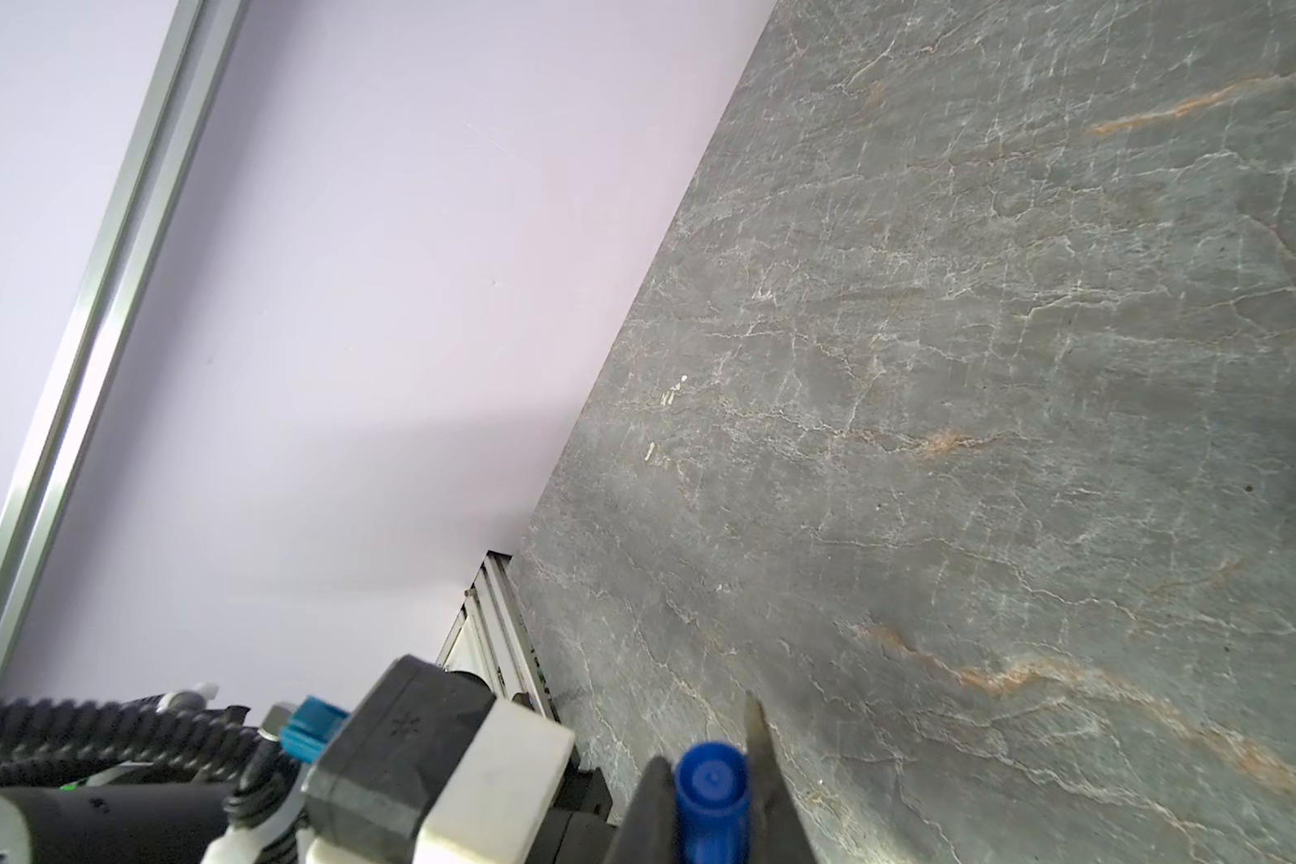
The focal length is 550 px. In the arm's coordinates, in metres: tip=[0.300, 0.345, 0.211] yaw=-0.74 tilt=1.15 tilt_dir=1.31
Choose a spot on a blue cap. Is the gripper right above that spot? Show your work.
Blue cap: at (711, 769)
Spot straight below the gripper: (1068, 777)
Gap right in the image ≈ 0.007 m (as if seen from straight overhead; perspective puts the point's pixel left of the landing spot)
Gap up in the image ≈ 0.003 m
Image right, in the arm's axes = (cos(yaw), sin(yaw)) = (cos(-0.74), sin(-0.74)) = (0.738, -0.674)
Image up, in the arm's axes = (-sin(yaw), cos(yaw)) = (0.674, 0.738)
Move = gap right × image right + gap up × image up = 0.007 × (0.738, -0.674) + 0.003 × (0.674, 0.738) = (0.007, -0.003) m
New position = tip + move = (0.300, 0.345) + (0.007, -0.003) = (0.307, 0.342) m
Distance to move = √(0.007² + (-0.003)²) = 0.008 m
Lined up (within 0.02 m)? 0.008 < 0.02, so yes
